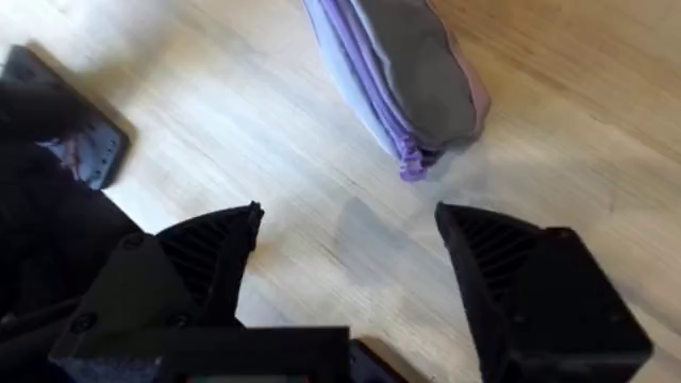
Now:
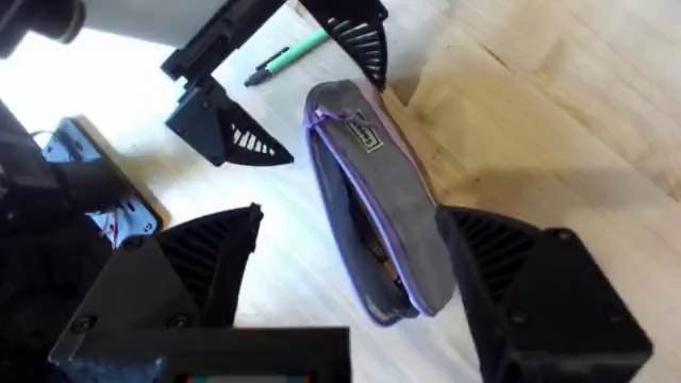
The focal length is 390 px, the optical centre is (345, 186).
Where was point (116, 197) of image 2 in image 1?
[74, 121]
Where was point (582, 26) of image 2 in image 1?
out of view
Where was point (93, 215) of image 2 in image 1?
[50, 145]
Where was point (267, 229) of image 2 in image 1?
[246, 117]
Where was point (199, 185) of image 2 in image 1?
[164, 85]
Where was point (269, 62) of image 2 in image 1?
out of view
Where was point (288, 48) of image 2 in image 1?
out of view
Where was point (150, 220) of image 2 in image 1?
[113, 137]
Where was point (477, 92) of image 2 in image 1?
out of view
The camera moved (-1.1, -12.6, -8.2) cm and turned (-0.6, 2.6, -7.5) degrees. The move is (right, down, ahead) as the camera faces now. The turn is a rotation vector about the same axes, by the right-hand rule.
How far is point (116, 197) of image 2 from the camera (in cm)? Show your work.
Match in image 1: (74, 121)
Lens distortion: small
Without the rotation = (74, 121) rotated by (0.6, -2.6, 7.5) degrees = (58, 77)
Disparity in y = 77 − 197 = -120 px
Pixels from centre = 77 − 186 = -109 px
Depth = (focal length × move down − pixels from centre × move ahead) ÷ disparity = (390 × (-12.6) − (-109) × (-8.2)) ÷ (-120) = (-4914 − 893.8) ÷ (-120) = -5807.8 ÷ (-120) = 48.4 cm
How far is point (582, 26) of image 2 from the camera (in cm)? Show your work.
Match in image 1: out of view, so can't triangulate
Estimated depth ≈ 33.4 cm
